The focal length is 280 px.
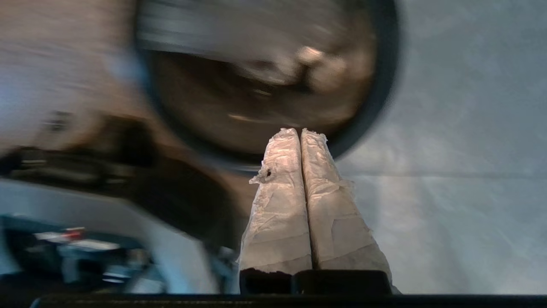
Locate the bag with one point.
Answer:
(318, 64)

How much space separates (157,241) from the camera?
0.48 meters

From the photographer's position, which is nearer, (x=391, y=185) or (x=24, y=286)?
(x=24, y=286)

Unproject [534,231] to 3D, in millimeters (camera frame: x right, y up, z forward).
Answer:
(728, -212, 765)

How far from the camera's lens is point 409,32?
481 mm

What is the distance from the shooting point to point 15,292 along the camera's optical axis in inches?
17.67

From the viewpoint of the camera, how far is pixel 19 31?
513 millimetres

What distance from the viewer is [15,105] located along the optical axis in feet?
2.04

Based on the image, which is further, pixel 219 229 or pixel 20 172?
pixel 219 229

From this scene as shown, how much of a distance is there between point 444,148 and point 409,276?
545 millimetres

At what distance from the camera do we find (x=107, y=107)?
1.990 feet

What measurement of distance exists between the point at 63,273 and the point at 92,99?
0.42m

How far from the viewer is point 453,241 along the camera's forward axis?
810 mm

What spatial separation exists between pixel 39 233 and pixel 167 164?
0.25 metres

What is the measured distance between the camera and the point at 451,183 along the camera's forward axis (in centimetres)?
68.0

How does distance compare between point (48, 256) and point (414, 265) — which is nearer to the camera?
point (48, 256)

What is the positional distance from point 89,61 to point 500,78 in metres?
0.80

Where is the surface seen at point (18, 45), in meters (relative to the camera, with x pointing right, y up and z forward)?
(-0.499, 0.214, 0.529)
